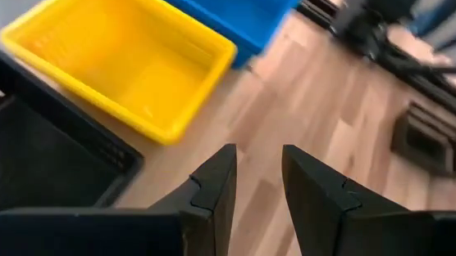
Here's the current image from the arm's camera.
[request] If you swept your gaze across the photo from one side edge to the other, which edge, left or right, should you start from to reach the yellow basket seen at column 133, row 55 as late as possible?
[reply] right
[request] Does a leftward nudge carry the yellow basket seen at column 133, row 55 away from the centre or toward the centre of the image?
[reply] away from the centre
